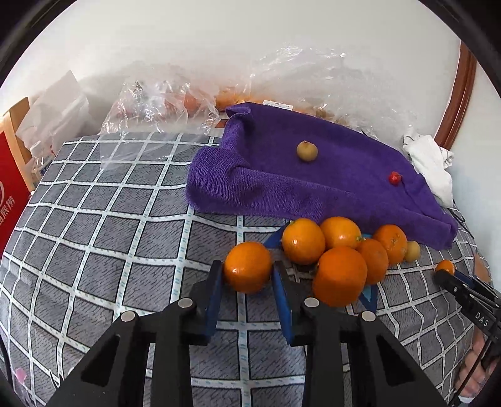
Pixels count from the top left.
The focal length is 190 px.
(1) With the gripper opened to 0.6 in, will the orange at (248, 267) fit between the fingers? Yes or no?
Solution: no
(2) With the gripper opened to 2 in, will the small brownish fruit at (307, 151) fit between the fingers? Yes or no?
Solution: yes
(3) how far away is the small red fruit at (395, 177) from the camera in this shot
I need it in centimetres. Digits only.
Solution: 24.4
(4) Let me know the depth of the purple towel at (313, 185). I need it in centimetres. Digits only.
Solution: 14.9
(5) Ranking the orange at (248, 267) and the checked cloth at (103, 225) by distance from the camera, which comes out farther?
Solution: checked cloth
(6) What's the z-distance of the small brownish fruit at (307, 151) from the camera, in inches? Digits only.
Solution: 8.6
